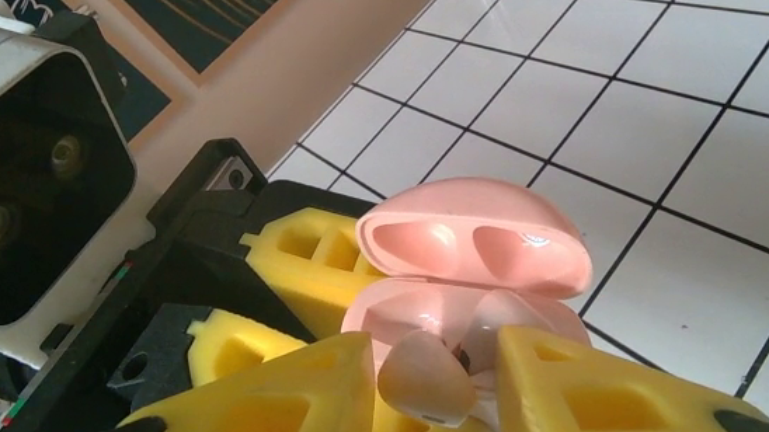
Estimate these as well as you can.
Operator: Tell me the width of the earbud near (424,383) in the real world. In centimeters, please. Reply in plain English.
Robot: About 1.6 centimetres across.
Operator: Tell me the distance from the camera to the earbud near (424,383). In centimeters, please. Reply in plain English.
Robot: Roughly 8.9 centimetres.
